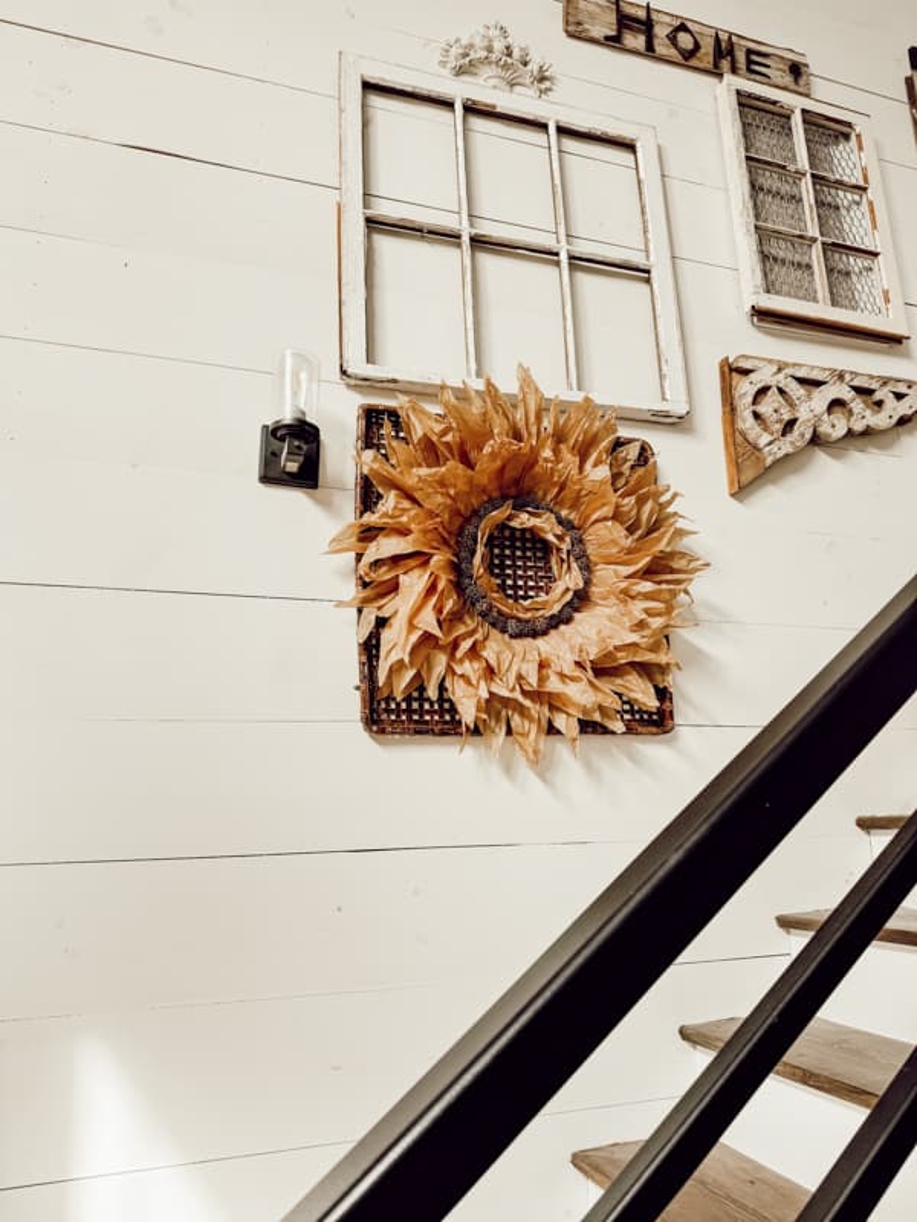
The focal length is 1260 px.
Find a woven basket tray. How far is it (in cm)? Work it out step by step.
Position in the image: (509, 578)
Opposite edges: (359, 410), (549, 730)
Apparent span = √((549 − 359)² + (730 − 410)²) = 372 px
Physical span ≈ 62.4 cm
Distance from the camera = focal length × physical span / apparent span = 1260 × 62.4 / 372 = 211.4 cm
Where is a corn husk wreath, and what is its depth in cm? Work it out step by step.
Position in the image: (462, 591)
Opposite edges: (416, 402), (621, 729)
Apparent span = √((621 − 416)² + (729 − 402)²) = 386 px
Physical span ≈ 65.5 cm
Distance from the camera = focal length × physical span / apparent span = 1260 × 65.5 / 386 = 213.8 cm
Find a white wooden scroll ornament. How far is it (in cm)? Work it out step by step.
Position in the image: (497, 60)
Opposite edges: (442, 45), (554, 78)
Apparent span = √((554 − 442)² + (78 − 45)²) = 117 px
Physical span ≈ 22.6 cm
Distance from the camera = focal length × physical span / apparent span = 1260 × 22.6 / 117 = 243.4 cm
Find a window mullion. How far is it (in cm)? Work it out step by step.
Position in the image: (466, 243)
Opposite edges: (457, 96), (473, 375)
Apparent span = √((473 − 457)² + (375 − 96)²) = 279 px
Physical span ≈ 50.4 cm
Distance from the camera = focal length × physical span / apparent span = 1260 × 50.4 / 279 = 227.6 cm
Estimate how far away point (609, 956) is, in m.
1.17
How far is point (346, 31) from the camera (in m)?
2.35
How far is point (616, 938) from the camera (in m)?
1.18
